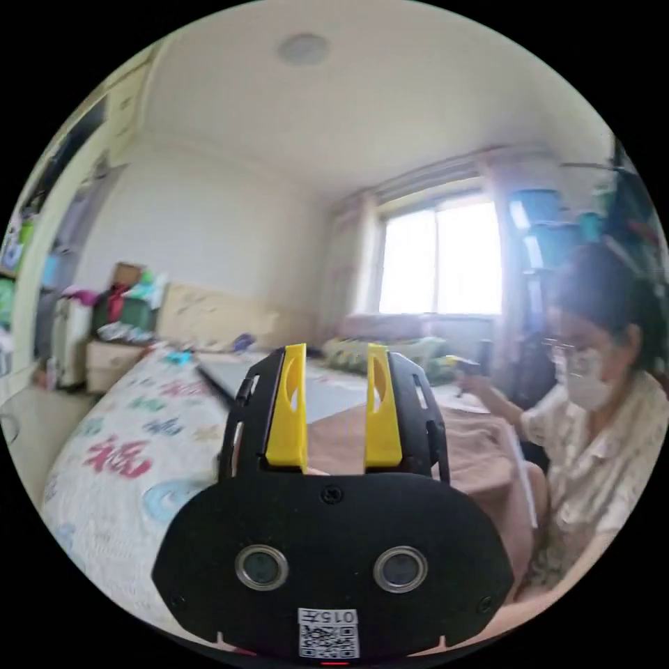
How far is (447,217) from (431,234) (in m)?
0.375

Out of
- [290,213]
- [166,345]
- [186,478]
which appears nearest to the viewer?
[186,478]

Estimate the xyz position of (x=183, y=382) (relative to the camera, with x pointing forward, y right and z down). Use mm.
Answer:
(793, -771, 210)

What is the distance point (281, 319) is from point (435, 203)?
2915 millimetres

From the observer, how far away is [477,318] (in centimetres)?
179.7

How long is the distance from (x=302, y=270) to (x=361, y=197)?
1641mm

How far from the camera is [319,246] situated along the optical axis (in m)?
3.229

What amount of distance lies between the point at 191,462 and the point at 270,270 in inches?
107.92

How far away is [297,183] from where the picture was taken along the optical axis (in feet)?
8.834

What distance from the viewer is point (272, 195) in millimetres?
2432

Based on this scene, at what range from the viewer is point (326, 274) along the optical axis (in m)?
3.119

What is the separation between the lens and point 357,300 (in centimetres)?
258.0

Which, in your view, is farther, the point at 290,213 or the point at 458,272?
the point at 290,213

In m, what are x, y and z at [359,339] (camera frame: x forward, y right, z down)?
(1.978, 0.230, -0.009)

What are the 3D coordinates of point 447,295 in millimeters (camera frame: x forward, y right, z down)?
(2185, 1382, -568)

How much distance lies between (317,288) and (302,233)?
38.99 inches

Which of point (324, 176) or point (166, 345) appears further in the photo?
point (324, 176)

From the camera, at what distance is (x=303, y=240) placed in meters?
2.975

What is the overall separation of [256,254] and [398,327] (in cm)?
214.1

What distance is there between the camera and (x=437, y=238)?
2.245 meters

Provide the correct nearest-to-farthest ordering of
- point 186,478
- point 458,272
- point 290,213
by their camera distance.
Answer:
point 186,478, point 458,272, point 290,213

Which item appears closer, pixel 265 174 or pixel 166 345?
pixel 166 345

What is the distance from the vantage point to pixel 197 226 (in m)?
1.805
